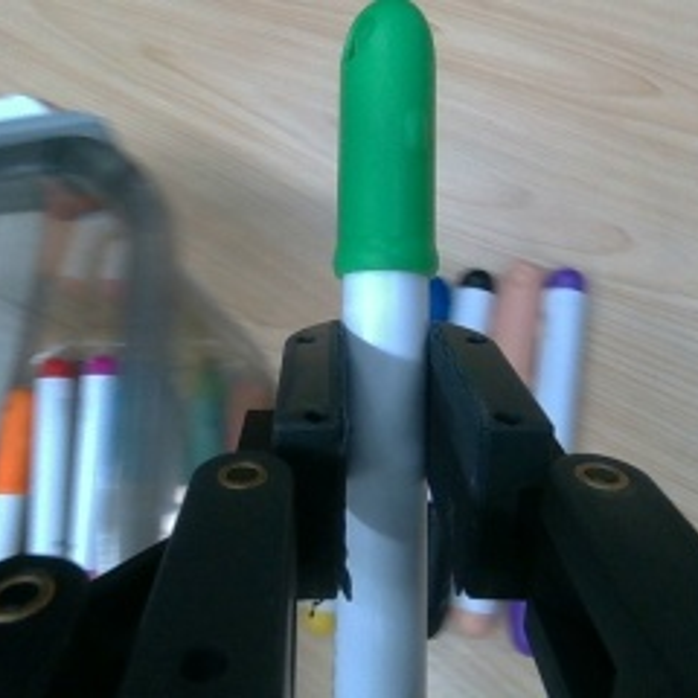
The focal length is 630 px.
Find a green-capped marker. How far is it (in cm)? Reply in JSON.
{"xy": [382, 175], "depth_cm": 9.8}
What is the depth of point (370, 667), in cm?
9.5
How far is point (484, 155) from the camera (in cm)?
26.6
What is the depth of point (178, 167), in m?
0.309
